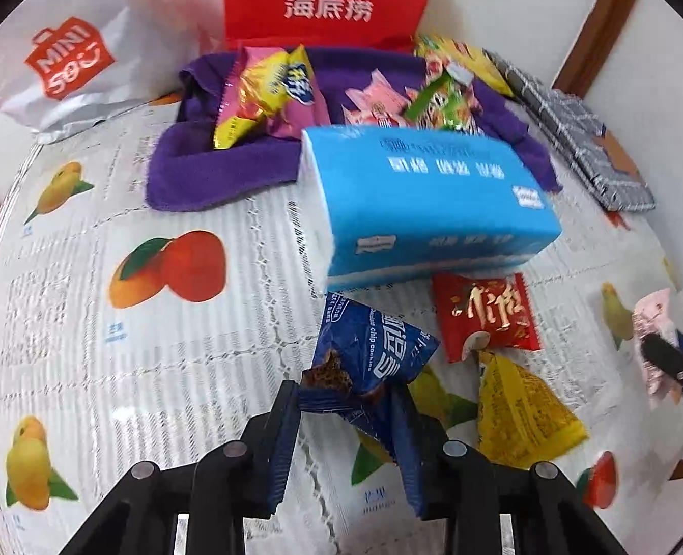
> What is the distance between the camera and the dark blue cookie packet located at <374, 359>?
a) 67.5 centimetres
b) 37.1 centimetres
c) 20.4 centimetres
d) 11.2 centimetres
d
> I'm trying to figure out if point <411, 269> or point <332, 115> is closer to the camera. Which?
a) point <411, 269>
b) point <332, 115>
a
> Of point <587, 320> and point <338, 419>, which sits deeper in the scene?
a) point <587, 320>
b) point <338, 419>
a
